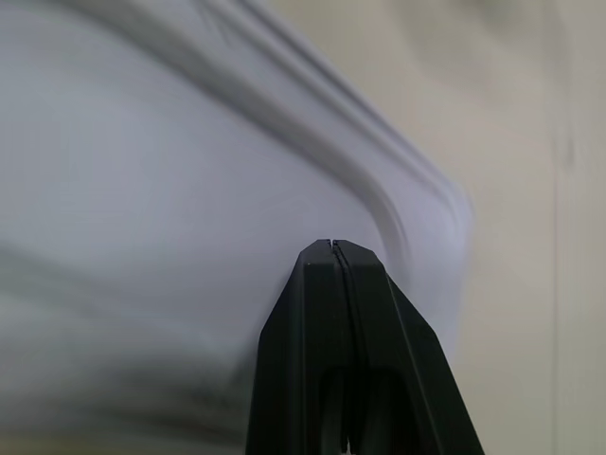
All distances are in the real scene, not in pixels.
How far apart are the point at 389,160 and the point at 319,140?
0.026 metres

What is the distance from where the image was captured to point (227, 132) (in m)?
0.088

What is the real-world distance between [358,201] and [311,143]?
0.072 feet

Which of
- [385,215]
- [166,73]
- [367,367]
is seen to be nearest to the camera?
[367,367]

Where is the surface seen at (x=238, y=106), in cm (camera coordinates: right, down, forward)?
(-1.4, -2.9, 8.8)

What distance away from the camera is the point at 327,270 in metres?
0.072

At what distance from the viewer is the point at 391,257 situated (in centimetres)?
11.3

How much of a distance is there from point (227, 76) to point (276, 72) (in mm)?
12

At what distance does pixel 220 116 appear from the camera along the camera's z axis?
0.087 meters

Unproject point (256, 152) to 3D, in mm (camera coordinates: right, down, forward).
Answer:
(-10, -19, 92)

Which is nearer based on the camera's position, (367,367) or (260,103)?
(367,367)

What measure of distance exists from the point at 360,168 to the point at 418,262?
0.038 m

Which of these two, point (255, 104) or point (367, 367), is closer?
point (367, 367)

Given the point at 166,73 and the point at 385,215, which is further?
the point at 385,215

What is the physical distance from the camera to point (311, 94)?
0.317ft

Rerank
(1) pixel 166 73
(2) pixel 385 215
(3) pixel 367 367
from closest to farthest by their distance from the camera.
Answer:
1. (3) pixel 367 367
2. (1) pixel 166 73
3. (2) pixel 385 215

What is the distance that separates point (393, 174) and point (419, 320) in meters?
0.057

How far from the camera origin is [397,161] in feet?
0.378

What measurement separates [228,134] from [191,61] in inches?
0.70

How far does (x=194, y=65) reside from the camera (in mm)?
83

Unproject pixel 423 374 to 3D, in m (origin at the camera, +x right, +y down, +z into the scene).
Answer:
(0.020, 0.023, 0.058)

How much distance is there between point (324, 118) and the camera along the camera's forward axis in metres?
0.099

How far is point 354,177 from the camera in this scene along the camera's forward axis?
0.105m
